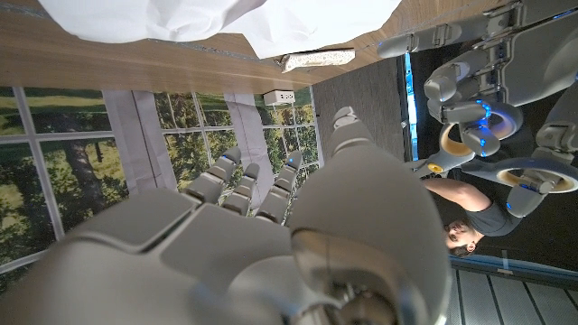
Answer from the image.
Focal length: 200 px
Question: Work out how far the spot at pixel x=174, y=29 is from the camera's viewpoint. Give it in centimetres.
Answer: 25.2 centimetres

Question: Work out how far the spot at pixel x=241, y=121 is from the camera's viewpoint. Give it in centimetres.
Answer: 76.3 centimetres

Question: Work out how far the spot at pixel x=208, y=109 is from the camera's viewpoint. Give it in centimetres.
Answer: 65.9 centimetres

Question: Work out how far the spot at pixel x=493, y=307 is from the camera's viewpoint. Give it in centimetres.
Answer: 144.3 centimetres

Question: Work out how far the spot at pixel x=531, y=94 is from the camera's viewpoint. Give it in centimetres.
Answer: 18.5 centimetres

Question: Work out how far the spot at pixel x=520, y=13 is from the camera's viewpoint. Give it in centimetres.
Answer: 16.8 centimetres

